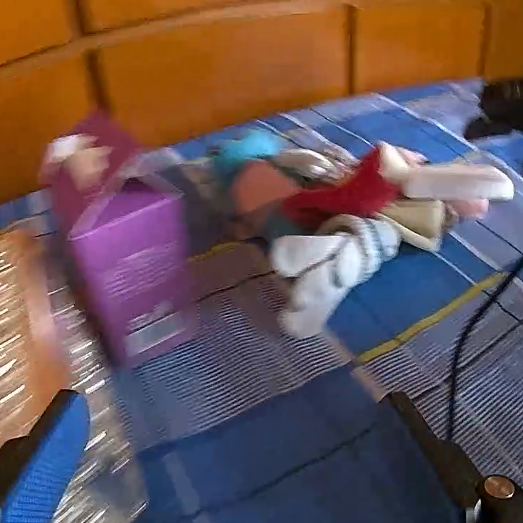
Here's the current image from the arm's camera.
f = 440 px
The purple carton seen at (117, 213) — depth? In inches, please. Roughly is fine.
9 in

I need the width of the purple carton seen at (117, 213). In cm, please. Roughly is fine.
7 cm

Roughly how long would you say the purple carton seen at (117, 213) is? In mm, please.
161 mm

